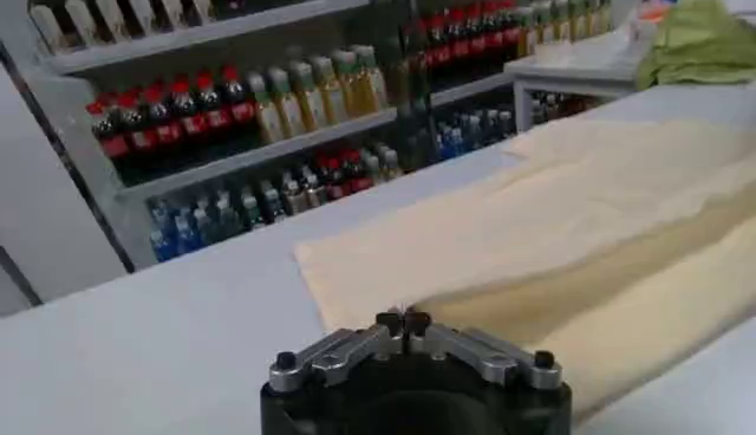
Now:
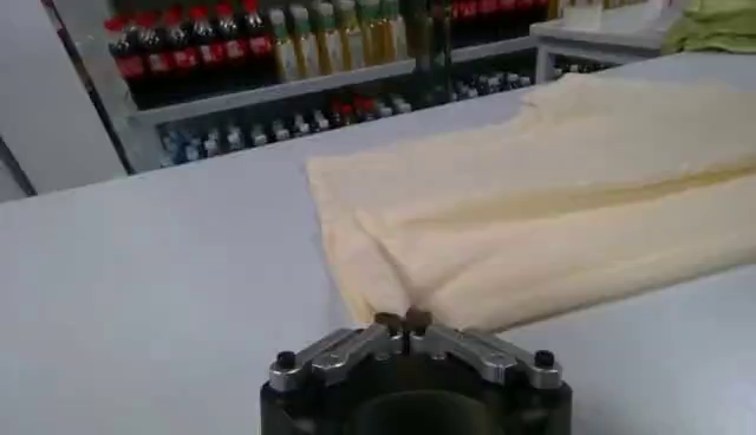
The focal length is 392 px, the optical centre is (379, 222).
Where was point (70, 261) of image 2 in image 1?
[47, 399]
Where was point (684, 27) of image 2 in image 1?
[654, 60]
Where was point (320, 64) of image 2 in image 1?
[303, 122]
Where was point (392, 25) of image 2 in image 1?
[370, 77]
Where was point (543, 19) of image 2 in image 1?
[515, 57]
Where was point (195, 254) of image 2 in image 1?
[185, 378]
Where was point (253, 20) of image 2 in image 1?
[233, 88]
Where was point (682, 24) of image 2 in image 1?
[651, 57]
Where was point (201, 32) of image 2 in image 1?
[182, 105]
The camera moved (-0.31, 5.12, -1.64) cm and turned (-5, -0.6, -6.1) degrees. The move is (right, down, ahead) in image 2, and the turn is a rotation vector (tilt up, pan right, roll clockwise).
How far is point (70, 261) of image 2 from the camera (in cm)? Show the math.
Same point in image 1: (47, 399)
Lens distortion: small
With the camera's turn undone = (47, 399) rotated by (5, 0.6, 6.1) degrees = (49, 324)
Disparity in y = 324 - 261 = 63 px
Pixels from centre = 324 - 222 = 102 px
Depth = (focal length * move down - pixels from centre * move ahead) / disparity = (392 * 5.12 - 102 * (-1.64)) / 63 = (2007.04 - (-167.28)) / 63 = 2174.32 / 63 = 34.5 cm
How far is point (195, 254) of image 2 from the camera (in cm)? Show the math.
Same point in image 1: (185, 378)
Lens distortion: small
With the camera's turn undone = (185, 378) rotated by (5, 0.6, 6.1) degrees = (182, 319)
Disparity in y = 319 - 254 = 65 px
Pixels from centre = 319 - 222 = 97 px
Depth = (focal length * move down - pixels from centre * move ahead) / disparity = (392 * 5.12 - 97 * (-1.64)) / 65 = (2007.04 - (-159.08)) / 65 = 2166.12 / 65 = 33.3 cm
